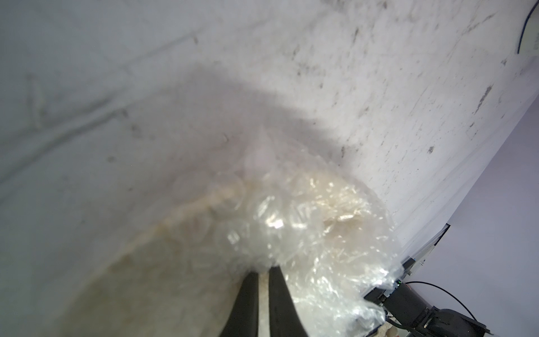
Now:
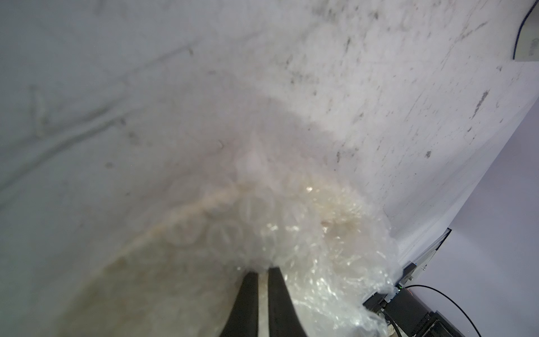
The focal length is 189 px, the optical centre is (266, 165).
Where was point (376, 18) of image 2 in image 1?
[384, 8]
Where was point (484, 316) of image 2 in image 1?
[480, 310]
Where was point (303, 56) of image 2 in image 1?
[311, 47]
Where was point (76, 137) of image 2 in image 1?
[76, 129]
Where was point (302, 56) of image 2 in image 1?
[309, 46]
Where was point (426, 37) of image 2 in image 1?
[434, 28]
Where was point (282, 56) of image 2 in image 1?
[289, 47]
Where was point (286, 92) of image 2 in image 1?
[293, 84]
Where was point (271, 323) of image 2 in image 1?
on the gripper
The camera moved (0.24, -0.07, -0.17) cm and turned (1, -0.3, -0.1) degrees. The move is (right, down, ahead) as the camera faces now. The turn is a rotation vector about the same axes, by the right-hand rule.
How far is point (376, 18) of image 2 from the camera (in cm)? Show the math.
Match in image 1: (384, 8)
Lens distortion: small, but non-square pixels can throw off triangulation
Depth ≈ 7.5 cm
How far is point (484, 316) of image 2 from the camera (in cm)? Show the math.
Match in image 1: (480, 310)
Lens distortion: small, but non-square pixels can throw off triangulation
Depth ≈ 55.3 cm
